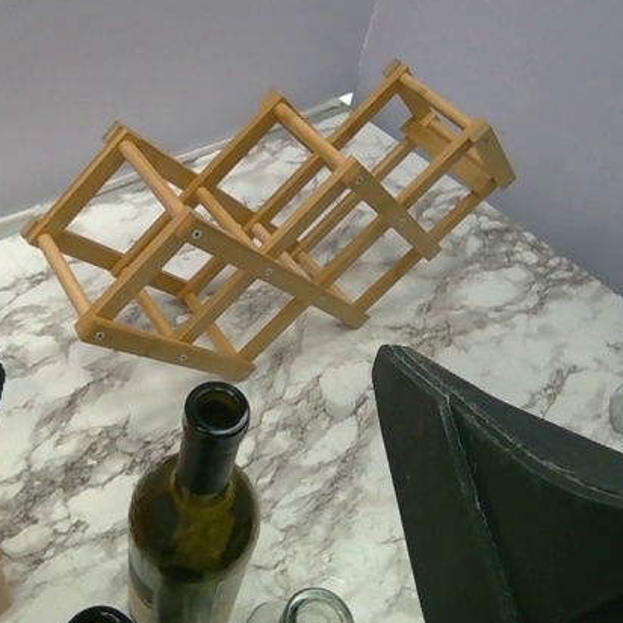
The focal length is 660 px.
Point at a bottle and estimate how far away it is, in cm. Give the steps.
Location: (195, 511)
Endpoints: (130, 508), (257, 508)
Size in the image = 257 - 130 = 127 px
Physical size: about 6.9 cm
Distance from the camera = focal length * physical size / size in the image = 660 * 6.9 / 127 = 35.9 cm
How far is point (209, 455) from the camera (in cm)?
29.6
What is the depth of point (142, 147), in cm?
54.2
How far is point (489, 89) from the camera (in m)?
0.89
